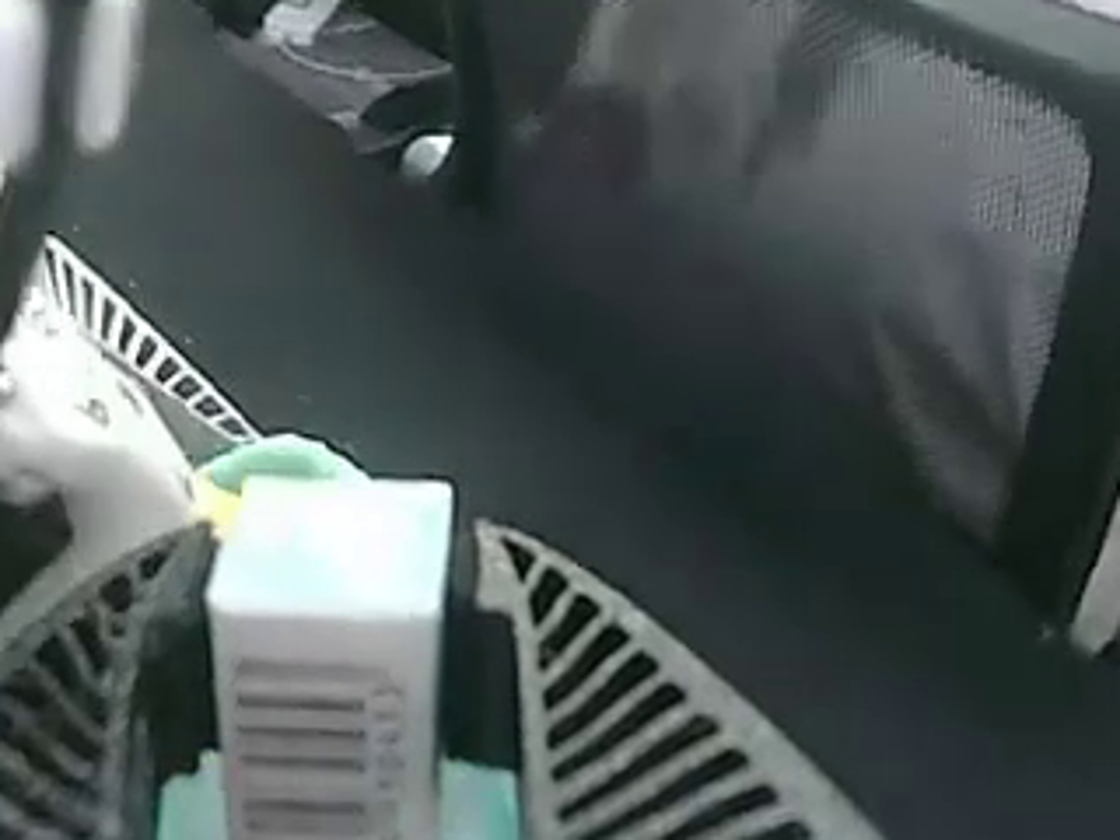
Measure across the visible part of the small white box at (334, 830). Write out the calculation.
Real size ≈ 1.7 cm
Endpoints: (227, 828), (437, 832)
Size in the image = √((437 - 227)² + (832 - 828)²) = 210 px
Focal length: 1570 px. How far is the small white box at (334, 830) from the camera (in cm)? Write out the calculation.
Distance from the camera = focal length · real size / size in the image = 1570 · 1.7 / 210 = 12.7 cm
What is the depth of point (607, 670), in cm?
10.8
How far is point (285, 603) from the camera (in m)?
0.118
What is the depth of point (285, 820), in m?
0.126
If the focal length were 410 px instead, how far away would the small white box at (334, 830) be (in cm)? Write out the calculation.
Distance from the camera = focal length · real size / size in the image = 410 · 1.7 / 210 = 3.3 cm
